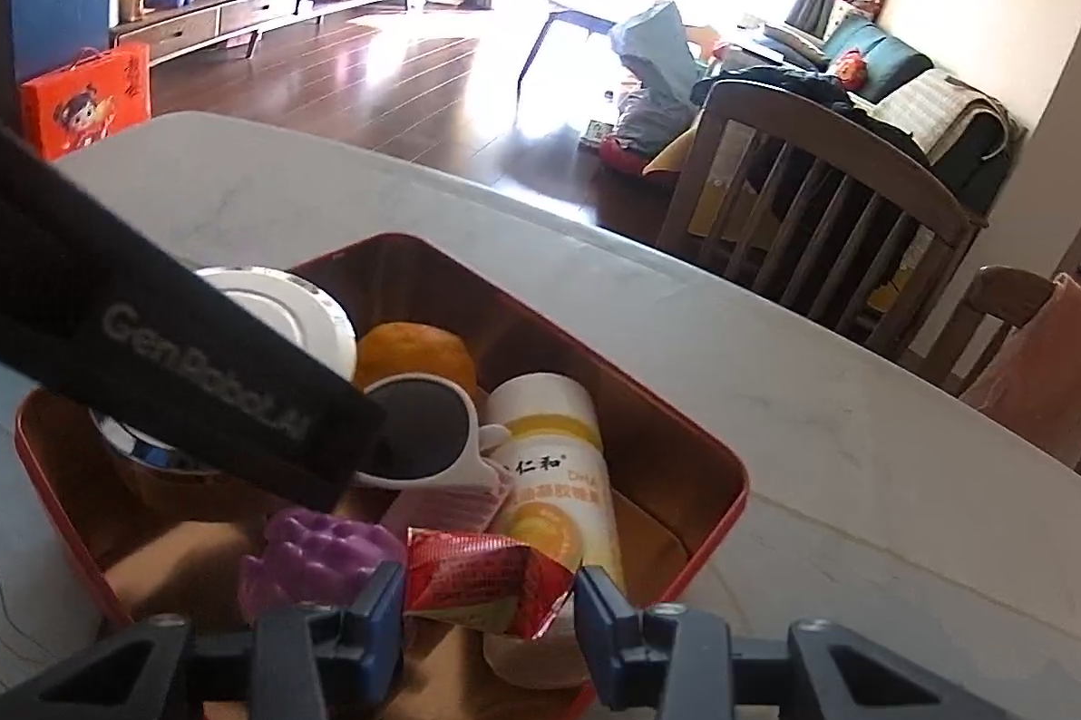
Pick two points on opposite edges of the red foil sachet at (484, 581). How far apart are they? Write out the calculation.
True size ≈ 2.1 cm
Edges: (476, 631), (493, 534)
Size in the image = √((493 - 476)² + (631 - 534)²) = 98 px
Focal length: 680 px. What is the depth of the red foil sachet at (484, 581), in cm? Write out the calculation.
Depth = focal length × true size / size in the image = 680 × 2.1 / 98 = 14.6 cm
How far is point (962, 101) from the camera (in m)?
1.33
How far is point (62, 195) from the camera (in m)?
0.05
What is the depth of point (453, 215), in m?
0.41
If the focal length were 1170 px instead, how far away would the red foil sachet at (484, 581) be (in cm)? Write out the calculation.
Depth = focal length × true size / size in the image = 1170 × 2.1 / 98 = 25.1 cm
